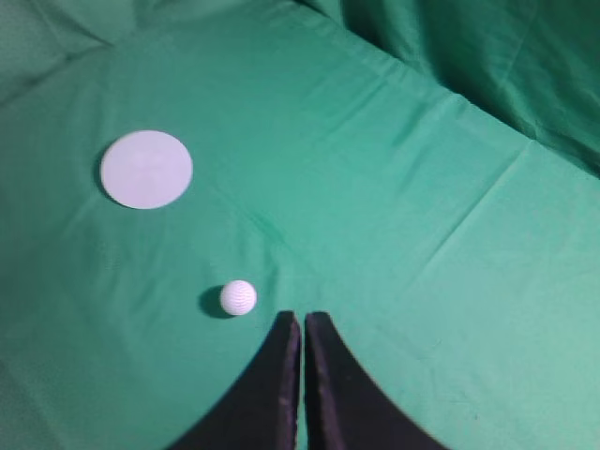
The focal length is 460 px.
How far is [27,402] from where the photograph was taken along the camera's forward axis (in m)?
0.501

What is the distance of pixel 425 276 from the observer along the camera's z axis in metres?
0.574

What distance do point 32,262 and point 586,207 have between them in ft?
2.377

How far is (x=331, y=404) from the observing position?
0.075 m

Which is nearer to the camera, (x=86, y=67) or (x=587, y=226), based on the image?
(x=587, y=226)

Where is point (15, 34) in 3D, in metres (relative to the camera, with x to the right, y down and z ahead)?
(-0.379, -0.230, 0.613)

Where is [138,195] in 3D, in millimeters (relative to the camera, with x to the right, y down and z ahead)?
(-223, -17, 630)

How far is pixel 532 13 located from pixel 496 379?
0.446 metres

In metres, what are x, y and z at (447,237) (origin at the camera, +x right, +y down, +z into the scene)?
(0.189, 0.038, 0.600)

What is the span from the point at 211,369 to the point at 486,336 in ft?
1.035

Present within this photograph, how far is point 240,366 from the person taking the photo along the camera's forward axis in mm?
517

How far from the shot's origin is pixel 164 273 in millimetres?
579

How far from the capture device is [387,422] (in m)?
0.070

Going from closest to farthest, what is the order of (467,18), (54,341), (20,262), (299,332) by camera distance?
(299,332)
(54,341)
(20,262)
(467,18)

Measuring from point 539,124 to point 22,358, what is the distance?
744mm

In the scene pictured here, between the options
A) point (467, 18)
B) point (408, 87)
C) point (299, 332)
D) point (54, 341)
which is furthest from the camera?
point (408, 87)

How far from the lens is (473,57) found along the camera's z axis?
2.255ft

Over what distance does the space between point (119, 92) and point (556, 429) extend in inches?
29.57

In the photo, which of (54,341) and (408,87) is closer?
(54,341)

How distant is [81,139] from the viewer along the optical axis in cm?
69.8

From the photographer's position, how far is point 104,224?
0.617m

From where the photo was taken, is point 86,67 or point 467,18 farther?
point 86,67

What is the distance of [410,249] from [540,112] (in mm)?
288
